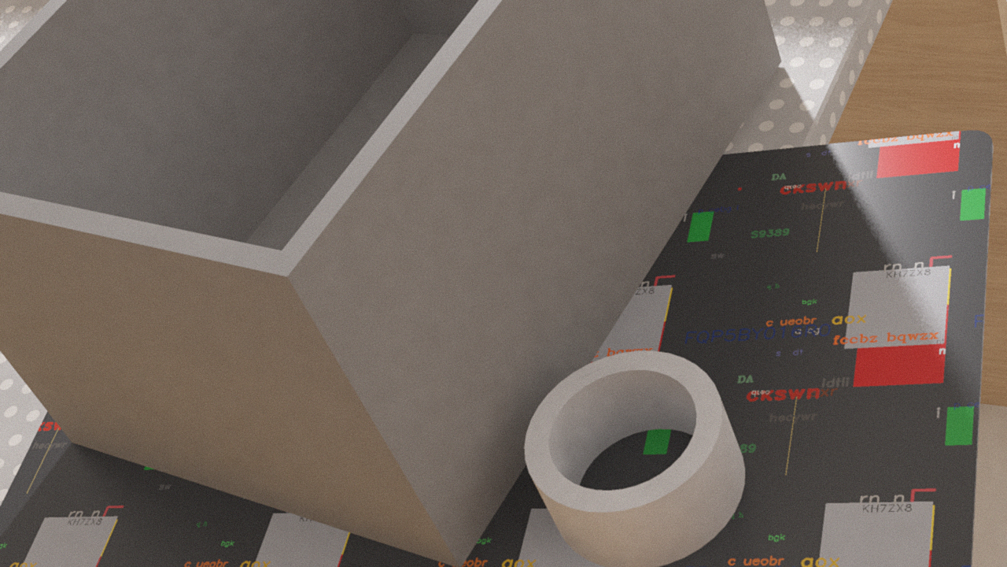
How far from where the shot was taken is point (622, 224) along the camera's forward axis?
0.970 meters

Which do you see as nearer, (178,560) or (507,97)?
(507,97)

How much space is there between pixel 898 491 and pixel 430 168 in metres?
0.273

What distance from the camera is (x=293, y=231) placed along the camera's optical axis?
1.133 meters

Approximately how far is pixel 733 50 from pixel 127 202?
0.377 meters

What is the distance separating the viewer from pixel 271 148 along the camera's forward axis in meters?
1.147

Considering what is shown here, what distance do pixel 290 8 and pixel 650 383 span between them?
15.87 inches

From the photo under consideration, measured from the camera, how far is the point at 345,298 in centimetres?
78.5

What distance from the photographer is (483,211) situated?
2.821ft

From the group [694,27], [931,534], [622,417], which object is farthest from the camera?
[694,27]

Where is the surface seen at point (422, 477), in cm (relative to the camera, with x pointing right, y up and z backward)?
(-4.0, -9.5, -85.5)

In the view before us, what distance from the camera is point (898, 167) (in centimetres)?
99.3

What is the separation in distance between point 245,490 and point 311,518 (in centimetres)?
4.7

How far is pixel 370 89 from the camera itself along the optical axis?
3.991 feet

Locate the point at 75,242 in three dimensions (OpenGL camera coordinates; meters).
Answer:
(-0.206, 0.020, -0.838)

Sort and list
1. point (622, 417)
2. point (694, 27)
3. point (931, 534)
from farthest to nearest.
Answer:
point (694, 27) > point (622, 417) > point (931, 534)

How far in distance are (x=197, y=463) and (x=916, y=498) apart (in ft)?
1.306

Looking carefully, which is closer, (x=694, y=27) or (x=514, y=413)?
(x=514, y=413)

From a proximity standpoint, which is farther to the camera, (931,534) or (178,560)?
(178,560)

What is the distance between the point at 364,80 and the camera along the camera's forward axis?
1.212 metres

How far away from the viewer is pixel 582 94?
3.001 ft

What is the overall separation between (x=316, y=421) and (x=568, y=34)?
0.236m

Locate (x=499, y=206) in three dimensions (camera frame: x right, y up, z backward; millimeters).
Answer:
(-2, 38, -871)
